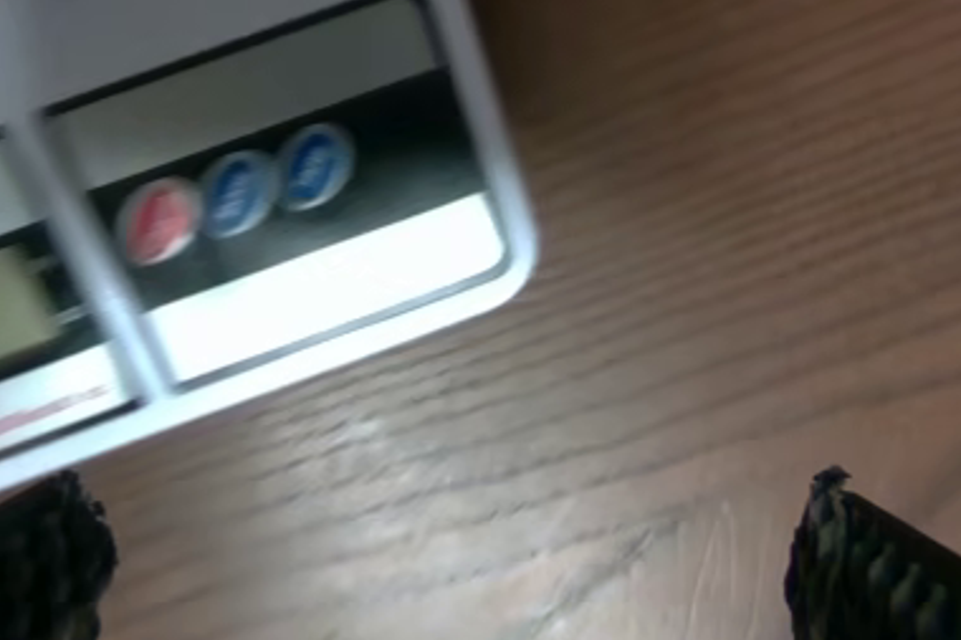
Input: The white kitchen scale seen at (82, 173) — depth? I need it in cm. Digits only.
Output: 13.9
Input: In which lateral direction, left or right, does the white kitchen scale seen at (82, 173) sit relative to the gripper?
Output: left
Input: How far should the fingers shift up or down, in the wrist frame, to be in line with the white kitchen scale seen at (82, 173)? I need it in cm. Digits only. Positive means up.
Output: +2.2
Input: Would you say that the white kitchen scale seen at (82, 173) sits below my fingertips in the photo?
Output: no
